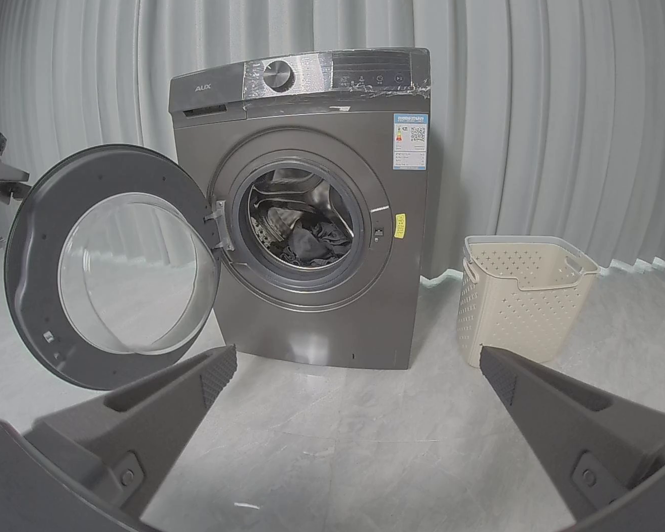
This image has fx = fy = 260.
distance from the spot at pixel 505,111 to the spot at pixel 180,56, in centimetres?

About 144.1 centimetres

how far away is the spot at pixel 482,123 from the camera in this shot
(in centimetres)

About 84.1 centimetres

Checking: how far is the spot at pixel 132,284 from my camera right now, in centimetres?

About 124.9 centimetres

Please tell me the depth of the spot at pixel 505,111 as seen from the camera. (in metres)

About 0.784 metres

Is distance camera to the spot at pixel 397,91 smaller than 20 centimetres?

No

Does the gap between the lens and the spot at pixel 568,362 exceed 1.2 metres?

No

